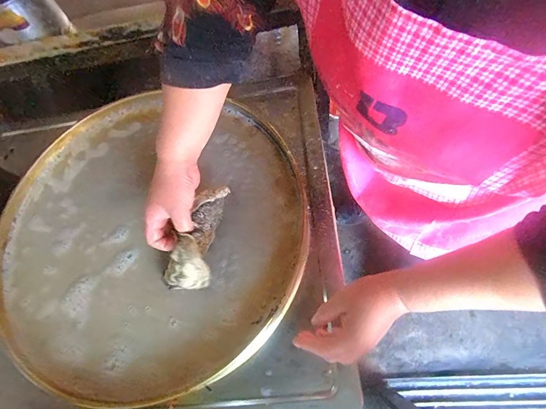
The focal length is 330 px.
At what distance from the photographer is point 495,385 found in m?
1.01

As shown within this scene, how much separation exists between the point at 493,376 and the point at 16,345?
1.25 meters

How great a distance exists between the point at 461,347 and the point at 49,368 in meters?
1.13

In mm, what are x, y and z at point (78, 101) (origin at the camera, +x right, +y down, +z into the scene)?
(-436, -232, 739)

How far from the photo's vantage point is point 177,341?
0.48 metres

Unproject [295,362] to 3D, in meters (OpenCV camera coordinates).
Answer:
(0.034, 0.234, 0.485)

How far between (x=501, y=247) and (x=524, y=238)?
2.1 cm

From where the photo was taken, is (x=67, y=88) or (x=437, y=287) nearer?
(x=437, y=287)

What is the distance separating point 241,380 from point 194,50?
0.45 meters

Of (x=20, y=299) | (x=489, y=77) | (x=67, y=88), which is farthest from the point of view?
(x=67, y=88)

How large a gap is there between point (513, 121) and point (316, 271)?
37.4 cm

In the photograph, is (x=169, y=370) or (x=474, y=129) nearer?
(x=474, y=129)

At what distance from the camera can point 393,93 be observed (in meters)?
0.24

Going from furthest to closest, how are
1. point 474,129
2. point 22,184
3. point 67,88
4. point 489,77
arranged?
1. point 67,88
2. point 22,184
3. point 474,129
4. point 489,77

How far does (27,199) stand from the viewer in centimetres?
59.9

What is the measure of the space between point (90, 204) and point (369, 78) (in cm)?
54.1

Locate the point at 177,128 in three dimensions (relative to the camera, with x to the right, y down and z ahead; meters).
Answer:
(-0.118, -0.094, 0.407)

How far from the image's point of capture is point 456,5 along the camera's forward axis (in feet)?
0.56

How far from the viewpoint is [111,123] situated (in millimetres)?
656

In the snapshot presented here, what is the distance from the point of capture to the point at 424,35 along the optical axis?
183 millimetres

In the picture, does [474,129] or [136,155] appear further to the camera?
[136,155]

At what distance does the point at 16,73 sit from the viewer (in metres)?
0.69

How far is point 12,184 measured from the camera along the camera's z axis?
23.82 inches
